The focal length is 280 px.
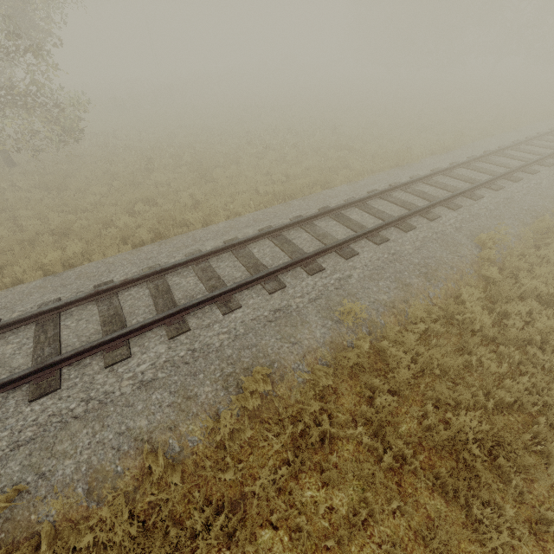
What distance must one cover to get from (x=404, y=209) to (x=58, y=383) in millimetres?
9351

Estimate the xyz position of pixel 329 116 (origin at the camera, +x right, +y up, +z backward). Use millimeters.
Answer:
(3970, 12173, -21000)

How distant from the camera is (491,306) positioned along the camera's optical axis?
616 cm

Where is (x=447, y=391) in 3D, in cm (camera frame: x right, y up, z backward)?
(277, -186, -450)

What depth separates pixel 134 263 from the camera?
23.9ft

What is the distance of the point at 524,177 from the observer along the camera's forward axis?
1003 centimetres

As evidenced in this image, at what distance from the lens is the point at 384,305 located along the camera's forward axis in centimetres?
584

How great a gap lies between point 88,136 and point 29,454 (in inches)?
848

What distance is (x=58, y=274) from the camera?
714 cm

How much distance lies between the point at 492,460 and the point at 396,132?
1761cm

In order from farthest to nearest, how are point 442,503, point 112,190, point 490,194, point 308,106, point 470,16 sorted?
1. point 470,16
2. point 308,106
3. point 112,190
4. point 490,194
5. point 442,503

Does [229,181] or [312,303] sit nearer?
[312,303]

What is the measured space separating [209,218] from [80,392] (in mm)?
6350

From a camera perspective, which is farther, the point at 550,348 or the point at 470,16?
the point at 470,16

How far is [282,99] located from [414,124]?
50.9 ft

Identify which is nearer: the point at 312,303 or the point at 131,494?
the point at 131,494

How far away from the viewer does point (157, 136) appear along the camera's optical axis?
18.6 m

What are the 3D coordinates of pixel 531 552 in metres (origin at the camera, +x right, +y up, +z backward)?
(3.05, -3.31, -3.32)

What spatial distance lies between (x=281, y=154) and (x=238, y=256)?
953 centimetres

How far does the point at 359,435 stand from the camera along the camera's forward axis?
423 cm

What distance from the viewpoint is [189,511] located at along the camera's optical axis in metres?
3.76

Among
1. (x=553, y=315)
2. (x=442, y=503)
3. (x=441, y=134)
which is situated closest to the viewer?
(x=442, y=503)

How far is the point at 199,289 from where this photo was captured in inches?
243
